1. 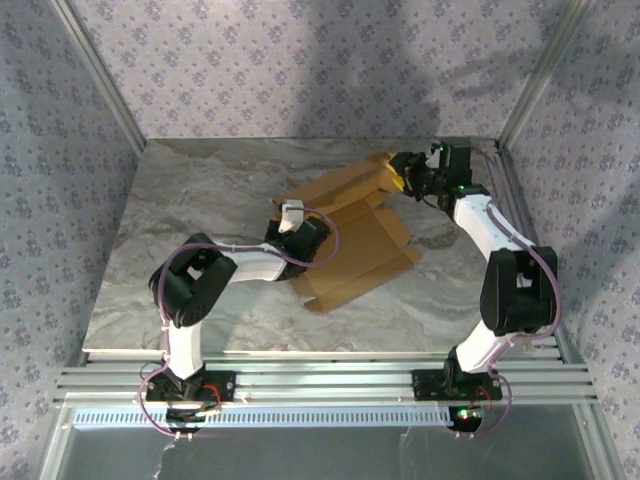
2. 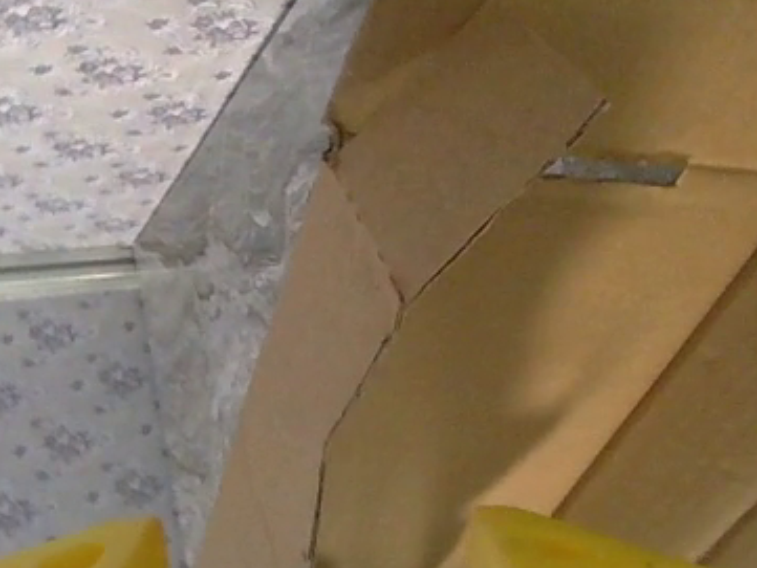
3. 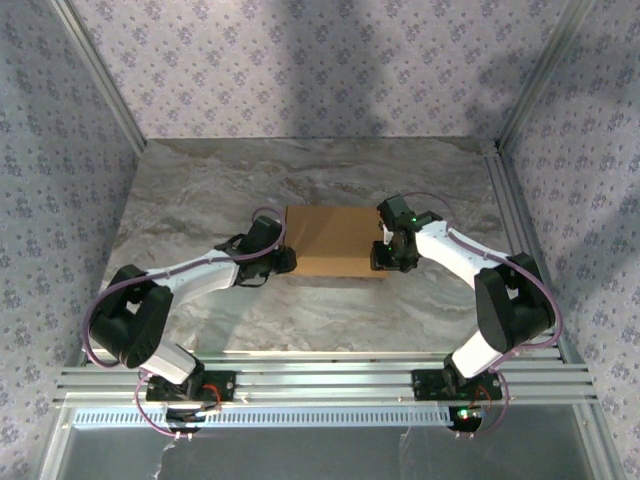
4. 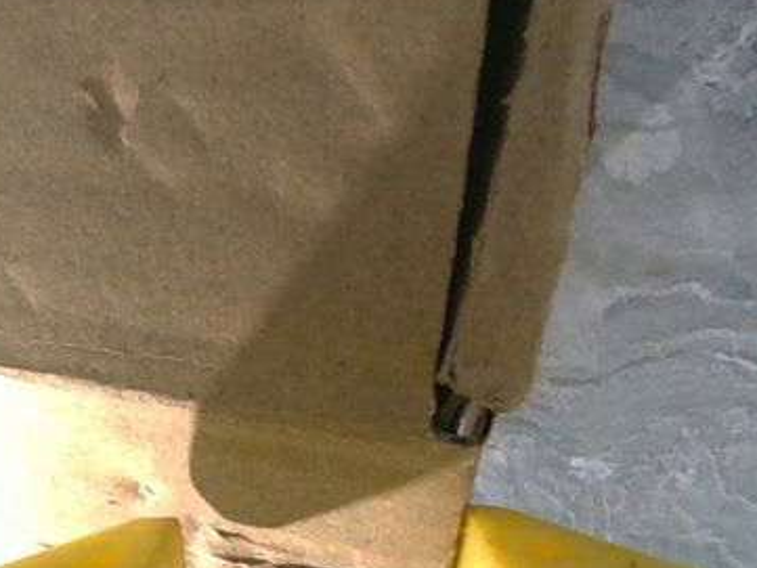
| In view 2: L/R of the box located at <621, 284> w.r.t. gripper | Right. |
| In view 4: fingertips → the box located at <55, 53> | 6.1 cm. |
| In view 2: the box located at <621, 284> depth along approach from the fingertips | 15.0 cm. |
